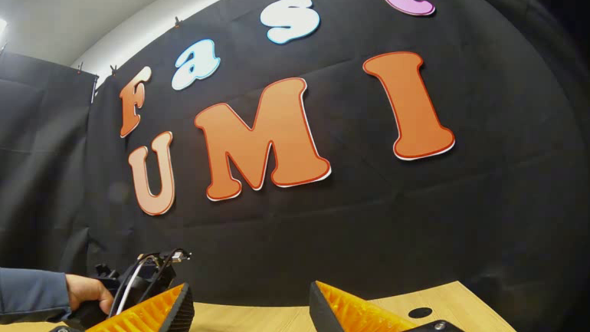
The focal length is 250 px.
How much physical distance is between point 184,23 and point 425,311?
4.575 feet

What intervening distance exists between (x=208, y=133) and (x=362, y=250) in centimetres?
52.6

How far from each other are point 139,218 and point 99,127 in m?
0.625

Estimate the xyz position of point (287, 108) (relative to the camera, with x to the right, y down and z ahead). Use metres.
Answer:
(-0.014, -0.159, 0.589)

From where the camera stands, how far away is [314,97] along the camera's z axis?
57.5 centimetres

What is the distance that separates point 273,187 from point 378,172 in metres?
0.246

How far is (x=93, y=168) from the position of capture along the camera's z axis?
2.812 feet

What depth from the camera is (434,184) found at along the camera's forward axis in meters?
0.472

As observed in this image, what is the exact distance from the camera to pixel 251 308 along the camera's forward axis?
537 millimetres

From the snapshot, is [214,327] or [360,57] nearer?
[214,327]

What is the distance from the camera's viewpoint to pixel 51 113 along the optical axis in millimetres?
744

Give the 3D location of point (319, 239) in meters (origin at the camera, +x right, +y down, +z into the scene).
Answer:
(0.059, 0.185, 0.532)

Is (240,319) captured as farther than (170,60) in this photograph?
No

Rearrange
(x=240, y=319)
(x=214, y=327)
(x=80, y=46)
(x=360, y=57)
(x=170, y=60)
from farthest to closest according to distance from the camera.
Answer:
(x=80, y=46) > (x=170, y=60) > (x=360, y=57) > (x=240, y=319) > (x=214, y=327)

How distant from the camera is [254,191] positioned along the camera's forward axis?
1.944 feet

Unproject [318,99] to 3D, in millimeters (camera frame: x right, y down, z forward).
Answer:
(60, -180, 572)

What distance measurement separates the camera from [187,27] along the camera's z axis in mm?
850

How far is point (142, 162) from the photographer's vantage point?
783mm

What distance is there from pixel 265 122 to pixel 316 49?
0.271 m

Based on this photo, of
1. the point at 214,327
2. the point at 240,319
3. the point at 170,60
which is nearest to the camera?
the point at 214,327

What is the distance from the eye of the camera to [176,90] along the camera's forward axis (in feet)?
2.517

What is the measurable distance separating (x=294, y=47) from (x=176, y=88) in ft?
1.482

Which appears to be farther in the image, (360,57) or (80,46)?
(80,46)
